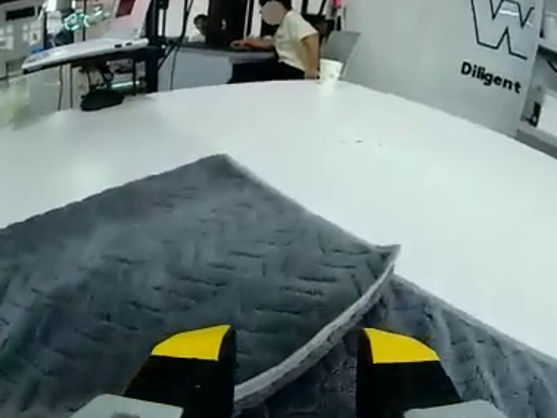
Q1. Report the depth value at the point at x=56, y=37.
A1. ~289.8cm.

Q2. How far back from the lens is the point at x=341, y=8?
A2. ~227.2cm.

Q3. Would you say the point at x=317, y=117 sits under 26cm away from the camera? Return a boolean.
A3. False

Q4. please estimate depth for the point at x=171, y=274
A4. ~18.5cm.

Q5. Along the viewing direction, how far away is the point at x=307, y=195?
A5. ~30.5cm.

Q6. The point at x=544, y=165 closer than 90cm to the lens? Return a boolean.
A6. True

Q7. What's the z-distance of the point at x=417, y=127 from the camera?
A7. ~61.1cm.

